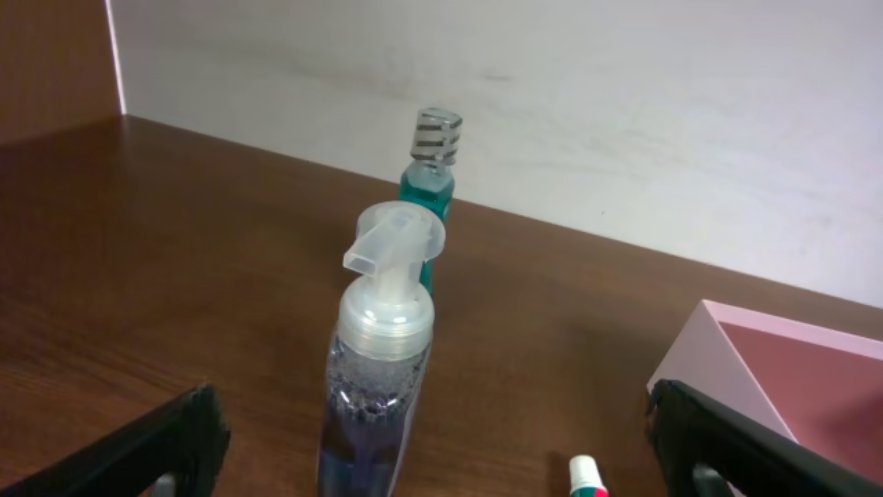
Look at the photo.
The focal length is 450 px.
displacement to the toothpaste cap near (587, 478), fingertip origin, gripper axes
In m, please. Digits only. Use signs: + is right and down and forward. Answer: [0.087, 0.167, 0.108]
Would the pump bottle near (380, 373) remain out ahead of the end effector after it moves 0.1 meters forward? (Y/N) Answer: N
Determine the left-right offset of the pump bottle near (380, 373) from the fingertips. In m, please. Digits only. Count right as positive. Answer: -0.023
